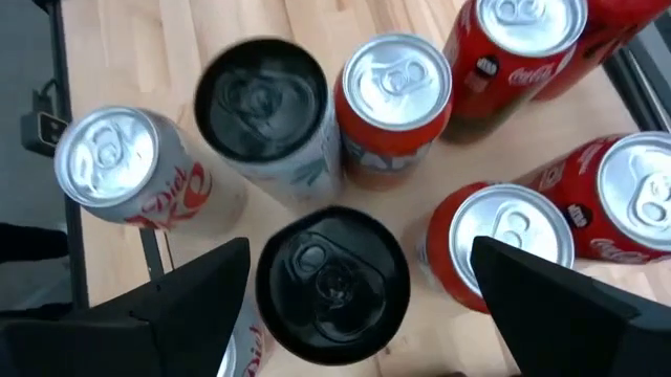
the black-topped can at 264,103 depth from viewpoint: 137 mm
Image vertical correction to aim the jaws at the black-topped can at 264,103: up
the red can at 606,182 depth along approach from the gripper tips: 50 mm
